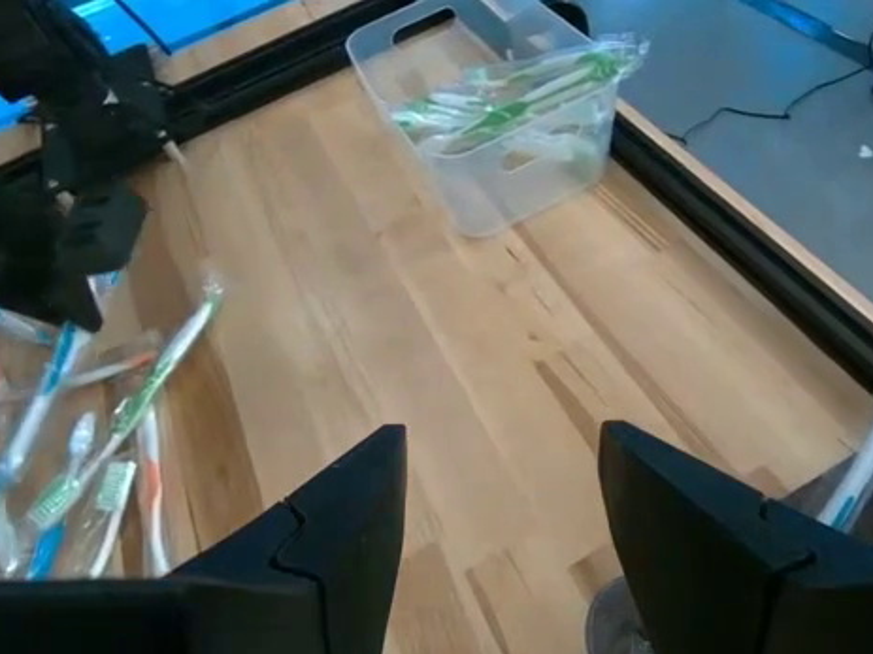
Question: Camera distance of the green-filled bin at <511, 104> in inches? Digits only.
Answer: 16.7

Question: To aim straight at the green-filled bin at <511, 104>, how far up or down in the tool frame should the gripper travel in inches? Digits only. Use signs: + is down.
Answer: -2.4

